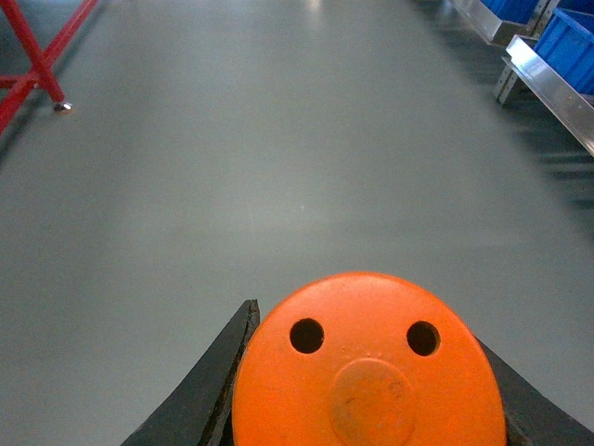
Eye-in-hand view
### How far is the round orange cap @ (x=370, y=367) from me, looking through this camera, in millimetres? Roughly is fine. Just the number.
63

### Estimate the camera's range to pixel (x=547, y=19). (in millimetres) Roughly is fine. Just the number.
1632

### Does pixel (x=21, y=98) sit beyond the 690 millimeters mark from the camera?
Yes.

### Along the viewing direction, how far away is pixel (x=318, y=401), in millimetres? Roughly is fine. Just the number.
61

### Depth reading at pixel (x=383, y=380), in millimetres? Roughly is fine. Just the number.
62

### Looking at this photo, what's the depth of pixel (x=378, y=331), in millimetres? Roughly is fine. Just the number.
65

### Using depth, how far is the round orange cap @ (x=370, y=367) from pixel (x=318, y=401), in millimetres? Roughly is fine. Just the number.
10

